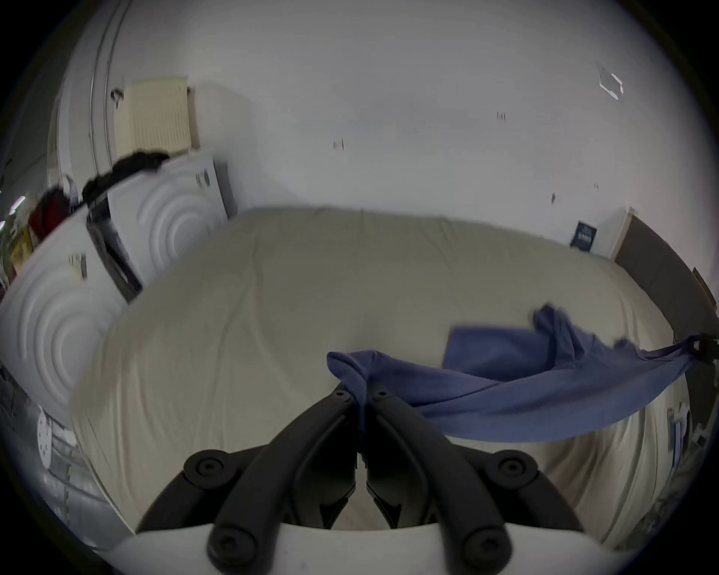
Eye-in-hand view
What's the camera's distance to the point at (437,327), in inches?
13.4 inches.
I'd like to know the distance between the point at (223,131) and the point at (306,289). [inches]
42.1 inches.
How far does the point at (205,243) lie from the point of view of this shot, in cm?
60.6 centimetres.
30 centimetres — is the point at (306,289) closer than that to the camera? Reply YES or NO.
NO.
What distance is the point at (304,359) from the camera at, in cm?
29.7 centimetres.
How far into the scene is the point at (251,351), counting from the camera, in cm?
30.4 centimetres.
